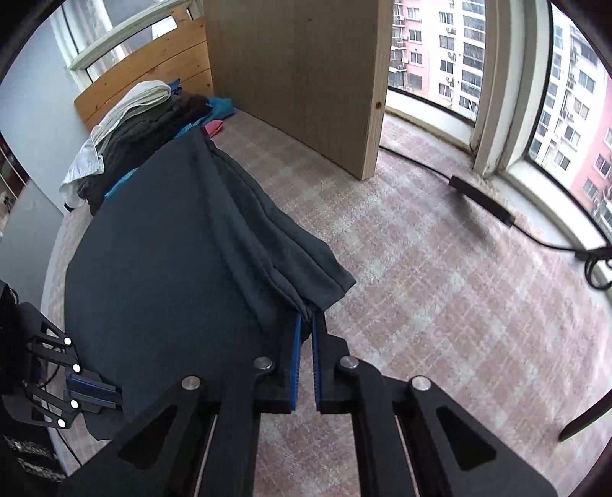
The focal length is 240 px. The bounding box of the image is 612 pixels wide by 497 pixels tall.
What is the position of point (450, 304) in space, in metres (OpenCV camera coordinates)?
(0.111, 0.038, 0.154)

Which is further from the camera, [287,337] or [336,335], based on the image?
[336,335]

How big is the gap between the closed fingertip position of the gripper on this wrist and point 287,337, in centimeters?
3.4

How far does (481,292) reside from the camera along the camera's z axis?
151 mm

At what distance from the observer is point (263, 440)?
0.129 metres

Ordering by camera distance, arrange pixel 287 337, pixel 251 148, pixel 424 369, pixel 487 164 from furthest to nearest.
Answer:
pixel 251 148
pixel 487 164
pixel 424 369
pixel 287 337

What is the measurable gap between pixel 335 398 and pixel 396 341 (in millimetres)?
101

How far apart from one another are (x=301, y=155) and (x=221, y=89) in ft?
1.308

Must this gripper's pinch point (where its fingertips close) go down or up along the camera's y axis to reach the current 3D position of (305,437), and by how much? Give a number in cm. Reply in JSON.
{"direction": "down", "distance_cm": 8.9}

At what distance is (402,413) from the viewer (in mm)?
62

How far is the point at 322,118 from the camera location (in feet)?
0.753

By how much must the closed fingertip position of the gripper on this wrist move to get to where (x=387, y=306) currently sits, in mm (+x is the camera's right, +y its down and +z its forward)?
(60, 1, 37)

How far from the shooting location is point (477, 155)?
0.648 ft

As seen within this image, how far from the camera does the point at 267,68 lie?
25.8 cm

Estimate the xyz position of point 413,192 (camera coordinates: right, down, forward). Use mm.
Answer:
(109, -63, 214)

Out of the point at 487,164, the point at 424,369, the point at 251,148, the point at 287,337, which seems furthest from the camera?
the point at 251,148

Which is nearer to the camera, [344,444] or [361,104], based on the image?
[344,444]

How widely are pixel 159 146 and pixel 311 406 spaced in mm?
454

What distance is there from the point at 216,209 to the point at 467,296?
219 mm

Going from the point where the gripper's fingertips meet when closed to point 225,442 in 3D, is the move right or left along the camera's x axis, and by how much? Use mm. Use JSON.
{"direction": "left", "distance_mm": 21}

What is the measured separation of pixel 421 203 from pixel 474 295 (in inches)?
3.97

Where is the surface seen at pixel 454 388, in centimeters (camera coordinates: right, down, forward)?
(10.5, 9.4, 12.2)

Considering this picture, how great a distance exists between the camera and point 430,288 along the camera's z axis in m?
0.164

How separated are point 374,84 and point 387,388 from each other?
0.679ft

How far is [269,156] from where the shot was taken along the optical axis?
28.9cm

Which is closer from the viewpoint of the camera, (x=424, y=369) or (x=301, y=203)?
(x=424, y=369)

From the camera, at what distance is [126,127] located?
0.911ft
